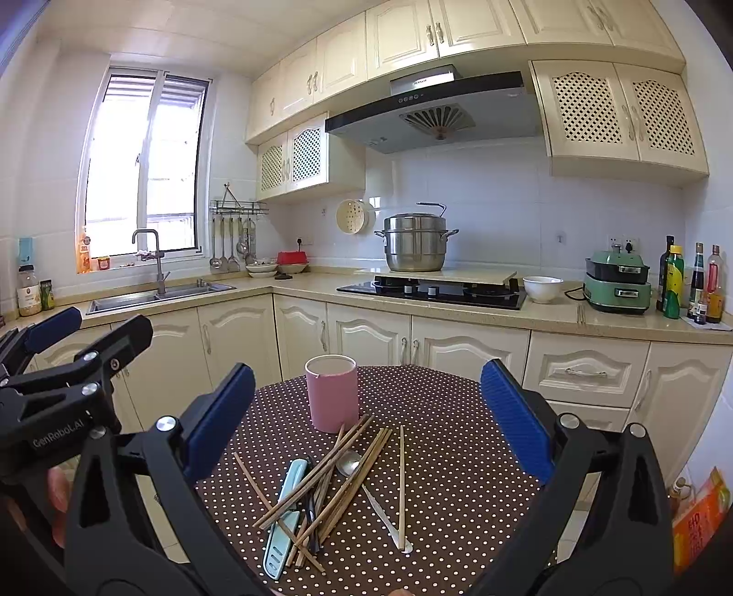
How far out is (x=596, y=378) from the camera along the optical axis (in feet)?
2.010

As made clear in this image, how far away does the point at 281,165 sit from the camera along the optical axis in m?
1.800

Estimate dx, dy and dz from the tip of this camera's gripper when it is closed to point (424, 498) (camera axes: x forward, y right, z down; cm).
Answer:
(14.0, 6.8, 23.0)

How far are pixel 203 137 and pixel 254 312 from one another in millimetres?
1399

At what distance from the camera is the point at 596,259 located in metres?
0.757

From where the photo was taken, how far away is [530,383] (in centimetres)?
75.3

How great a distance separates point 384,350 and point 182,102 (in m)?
2.235

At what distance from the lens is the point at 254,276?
1.921 metres

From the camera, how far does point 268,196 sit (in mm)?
1930

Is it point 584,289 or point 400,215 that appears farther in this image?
point 400,215

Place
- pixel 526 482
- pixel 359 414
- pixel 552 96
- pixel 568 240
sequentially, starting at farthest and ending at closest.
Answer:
pixel 568 240, pixel 552 96, pixel 359 414, pixel 526 482

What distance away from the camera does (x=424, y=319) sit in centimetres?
96.7

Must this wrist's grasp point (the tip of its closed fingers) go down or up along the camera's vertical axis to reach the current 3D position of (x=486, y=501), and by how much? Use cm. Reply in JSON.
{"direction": "down", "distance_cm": 23.1}

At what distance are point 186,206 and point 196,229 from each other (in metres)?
0.184

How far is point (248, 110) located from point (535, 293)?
2300 millimetres

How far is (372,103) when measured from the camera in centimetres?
105.4

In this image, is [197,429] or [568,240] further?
[568,240]

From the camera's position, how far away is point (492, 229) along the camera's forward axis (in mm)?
1337

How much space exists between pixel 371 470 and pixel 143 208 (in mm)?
1951

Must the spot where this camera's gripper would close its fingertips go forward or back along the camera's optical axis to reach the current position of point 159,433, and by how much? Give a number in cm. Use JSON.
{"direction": "back", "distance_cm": 7.2}

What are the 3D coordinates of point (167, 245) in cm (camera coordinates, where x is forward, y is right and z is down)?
(158.9, -140.0, -25.9)

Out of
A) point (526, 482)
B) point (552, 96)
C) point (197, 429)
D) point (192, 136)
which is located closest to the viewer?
point (197, 429)

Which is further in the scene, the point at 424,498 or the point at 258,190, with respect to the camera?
the point at 258,190

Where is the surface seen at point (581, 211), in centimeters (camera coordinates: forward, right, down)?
(103.2, 101.9, -34.4)

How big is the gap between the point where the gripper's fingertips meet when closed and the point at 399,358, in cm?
96.8

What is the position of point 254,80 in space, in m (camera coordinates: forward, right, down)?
(1.746, -0.948, -1.678)

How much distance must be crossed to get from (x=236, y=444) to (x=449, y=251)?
1393mm
